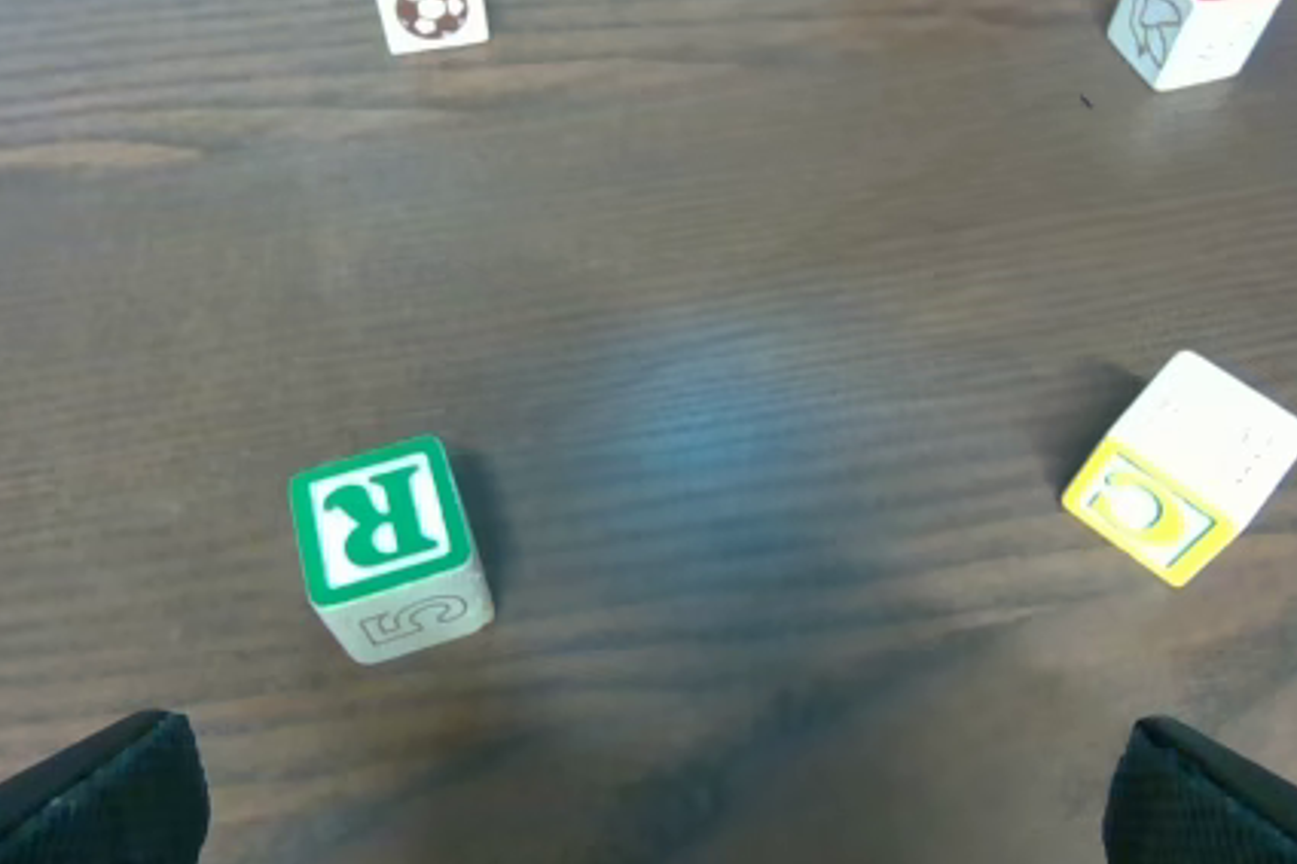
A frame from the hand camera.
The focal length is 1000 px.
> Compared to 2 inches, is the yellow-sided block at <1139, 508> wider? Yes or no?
no
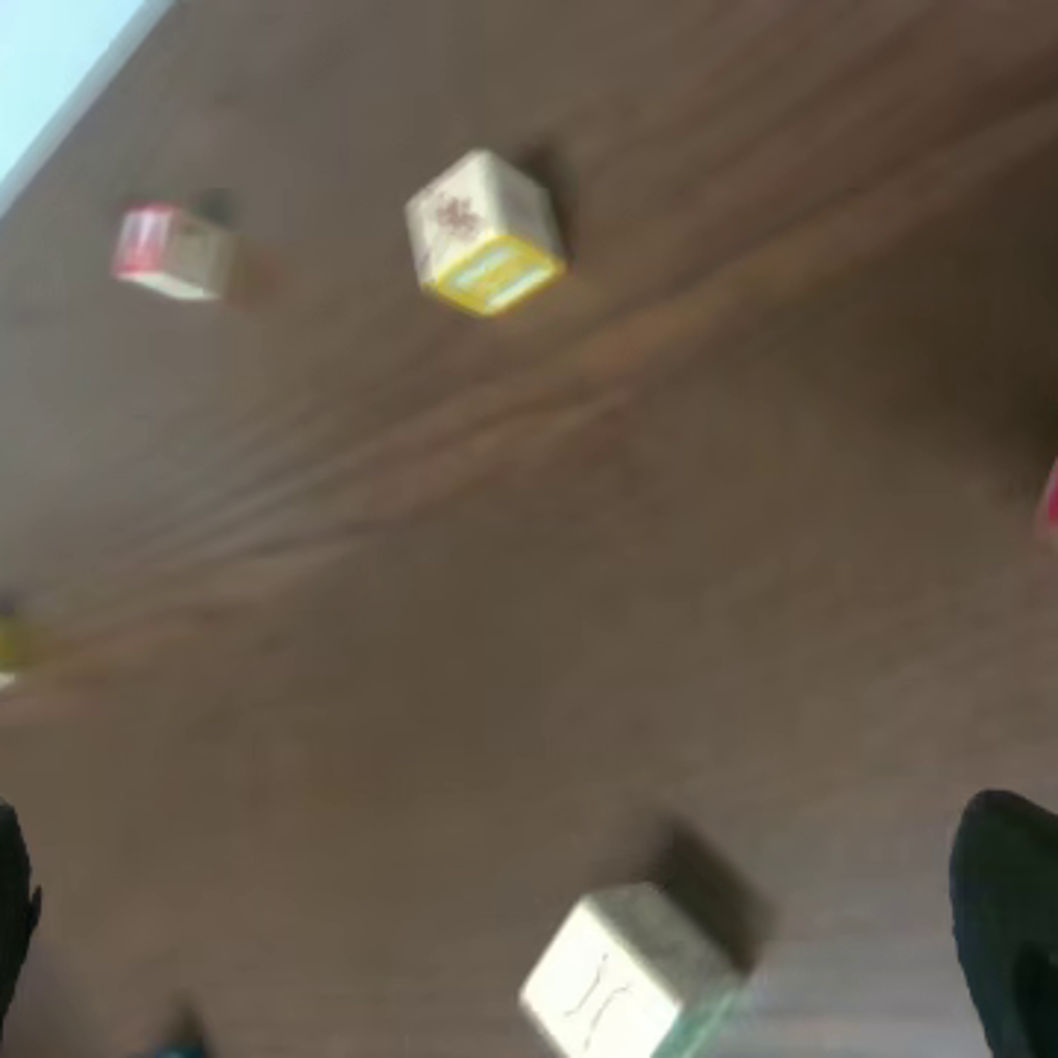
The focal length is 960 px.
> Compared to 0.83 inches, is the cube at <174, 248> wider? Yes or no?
yes
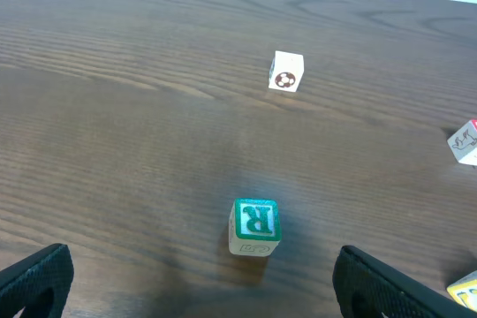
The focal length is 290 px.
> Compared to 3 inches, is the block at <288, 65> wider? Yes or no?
no
